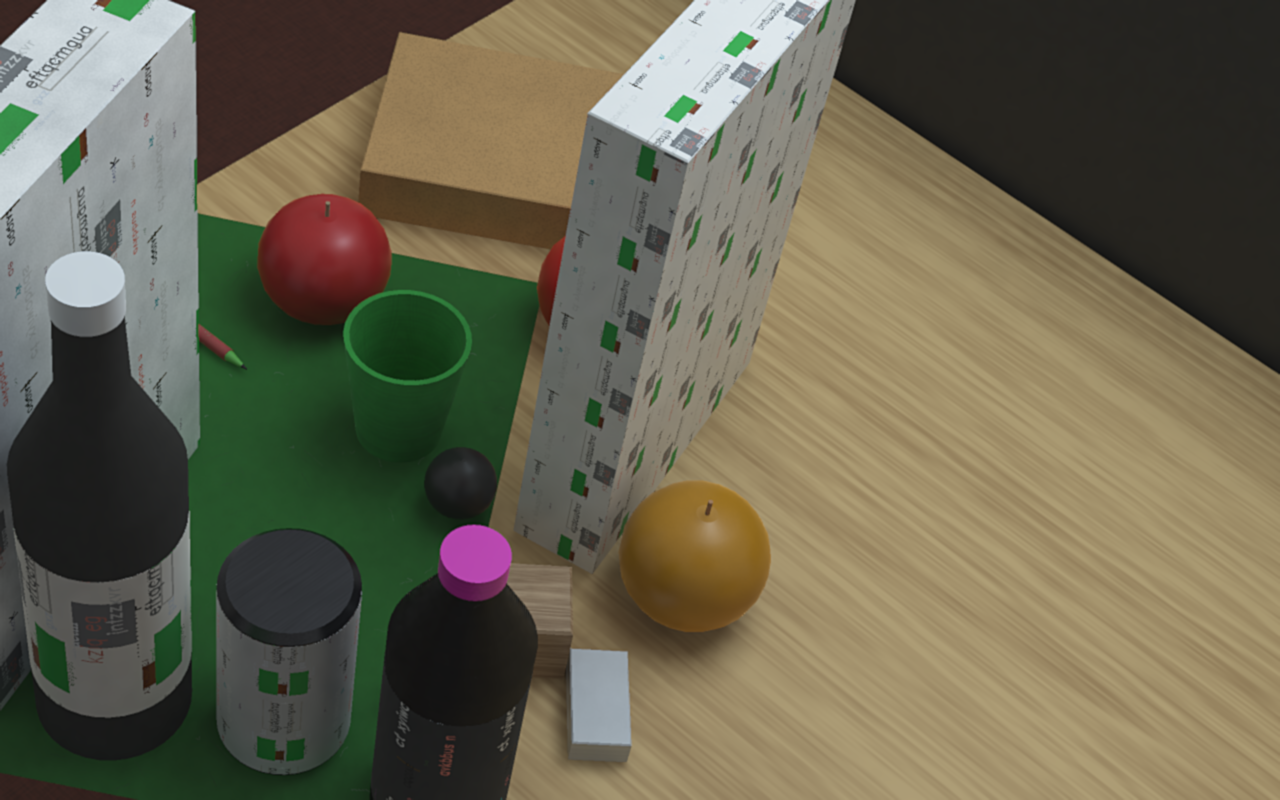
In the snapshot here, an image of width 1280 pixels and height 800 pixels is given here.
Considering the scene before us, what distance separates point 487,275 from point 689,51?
0.346 metres

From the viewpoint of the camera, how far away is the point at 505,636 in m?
0.888

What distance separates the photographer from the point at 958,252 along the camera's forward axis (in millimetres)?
1335

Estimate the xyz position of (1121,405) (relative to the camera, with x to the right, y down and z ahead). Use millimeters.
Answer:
(297, 3, 1268)

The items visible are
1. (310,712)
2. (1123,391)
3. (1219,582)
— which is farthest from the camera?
(1123,391)

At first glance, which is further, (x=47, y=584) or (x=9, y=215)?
(x=47, y=584)

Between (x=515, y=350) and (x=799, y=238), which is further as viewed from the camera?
(x=799, y=238)

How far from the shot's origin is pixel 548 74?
1328 mm

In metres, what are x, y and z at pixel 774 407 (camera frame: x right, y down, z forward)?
(0.080, 0.004, 1.223)

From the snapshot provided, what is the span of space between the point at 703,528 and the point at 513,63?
40.7cm

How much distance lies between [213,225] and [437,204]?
13.6cm

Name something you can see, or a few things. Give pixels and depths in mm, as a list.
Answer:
- can (286, 649): 926 mm
- ball (460, 483): 1104 mm

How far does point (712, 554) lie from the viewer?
1.057 meters

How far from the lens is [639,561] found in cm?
106.7

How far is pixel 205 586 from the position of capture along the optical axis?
3.540ft

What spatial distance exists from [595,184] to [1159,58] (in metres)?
0.480

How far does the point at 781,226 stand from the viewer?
1.136 m

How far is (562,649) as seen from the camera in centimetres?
105.4
